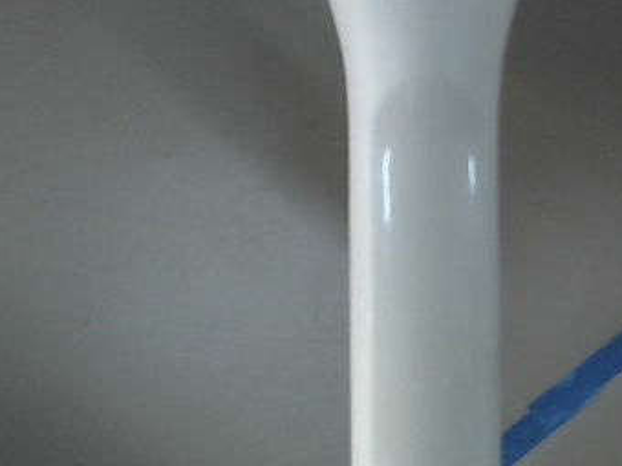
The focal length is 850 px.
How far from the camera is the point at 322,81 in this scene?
21.9cm

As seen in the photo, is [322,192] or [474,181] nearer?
[474,181]

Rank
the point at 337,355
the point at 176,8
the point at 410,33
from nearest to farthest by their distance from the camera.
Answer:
the point at 410,33, the point at 176,8, the point at 337,355

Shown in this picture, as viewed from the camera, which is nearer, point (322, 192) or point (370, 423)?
point (370, 423)

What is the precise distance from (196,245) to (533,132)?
0.311 ft

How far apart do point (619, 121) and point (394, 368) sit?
0.126 meters

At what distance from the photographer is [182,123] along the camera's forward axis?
0.222 metres

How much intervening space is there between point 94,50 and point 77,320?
7.4 cm

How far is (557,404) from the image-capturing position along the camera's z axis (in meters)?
0.240

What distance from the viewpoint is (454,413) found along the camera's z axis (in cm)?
12.4

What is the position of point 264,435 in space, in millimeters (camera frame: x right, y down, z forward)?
(-13, 59, 245)

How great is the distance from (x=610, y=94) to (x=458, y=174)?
0.113 metres

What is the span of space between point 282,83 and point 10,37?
6.9 centimetres

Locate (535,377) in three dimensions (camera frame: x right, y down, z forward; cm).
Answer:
(6.4, 4.1, 23.8)

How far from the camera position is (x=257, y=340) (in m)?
0.238

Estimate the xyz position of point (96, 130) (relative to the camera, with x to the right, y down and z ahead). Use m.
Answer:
(-0.056, -0.027, 0.224)

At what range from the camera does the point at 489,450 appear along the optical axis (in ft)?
0.418

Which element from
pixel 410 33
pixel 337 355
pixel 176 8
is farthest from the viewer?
pixel 337 355

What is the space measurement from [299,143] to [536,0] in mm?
71

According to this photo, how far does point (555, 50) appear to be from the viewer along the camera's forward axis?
0.703 feet

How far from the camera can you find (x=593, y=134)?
22.0cm

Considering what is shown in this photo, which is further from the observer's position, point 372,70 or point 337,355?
point 337,355

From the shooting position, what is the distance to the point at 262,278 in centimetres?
23.3
